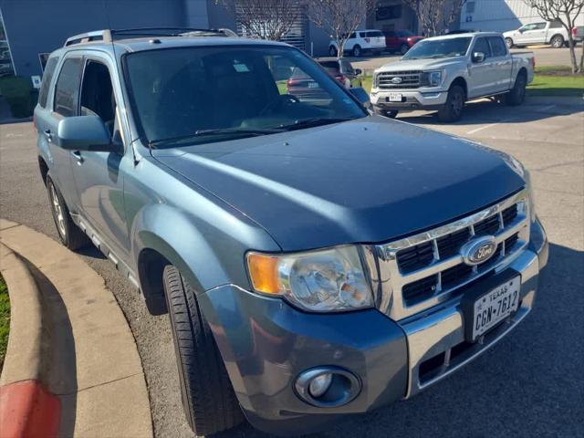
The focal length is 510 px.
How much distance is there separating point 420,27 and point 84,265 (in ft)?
149

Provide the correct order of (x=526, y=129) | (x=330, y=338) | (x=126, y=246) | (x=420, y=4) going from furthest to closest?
(x=420, y=4) → (x=526, y=129) → (x=126, y=246) → (x=330, y=338)

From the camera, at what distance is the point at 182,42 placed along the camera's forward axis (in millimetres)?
3426

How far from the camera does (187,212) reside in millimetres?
2246

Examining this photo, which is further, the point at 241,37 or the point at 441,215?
the point at 241,37

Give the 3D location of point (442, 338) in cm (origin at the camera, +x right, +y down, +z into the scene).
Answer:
(61, 49, 208)

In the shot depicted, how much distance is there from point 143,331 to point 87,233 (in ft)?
3.29

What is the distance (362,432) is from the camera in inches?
99.7

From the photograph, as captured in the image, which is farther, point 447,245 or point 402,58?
point 402,58

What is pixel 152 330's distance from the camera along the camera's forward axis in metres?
3.60

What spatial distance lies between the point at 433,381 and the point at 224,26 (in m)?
30.1

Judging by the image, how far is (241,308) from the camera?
1.96 meters

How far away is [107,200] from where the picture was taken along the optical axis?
3189 millimetres

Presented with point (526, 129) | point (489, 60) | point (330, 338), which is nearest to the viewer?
point (330, 338)

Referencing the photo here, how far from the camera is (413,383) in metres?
2.05

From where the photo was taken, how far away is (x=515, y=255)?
2514mm

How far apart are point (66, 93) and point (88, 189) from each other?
1111 mm

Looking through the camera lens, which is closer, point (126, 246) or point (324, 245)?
point (324, 245)

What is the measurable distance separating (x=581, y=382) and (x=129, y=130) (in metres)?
2.84

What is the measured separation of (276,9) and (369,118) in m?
14.3

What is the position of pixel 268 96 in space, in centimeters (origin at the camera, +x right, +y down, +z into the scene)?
(-16, -84, 349)

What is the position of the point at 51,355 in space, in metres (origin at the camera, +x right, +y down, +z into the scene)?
(-1.54, 0.87, 3.26)

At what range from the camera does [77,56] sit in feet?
13.0
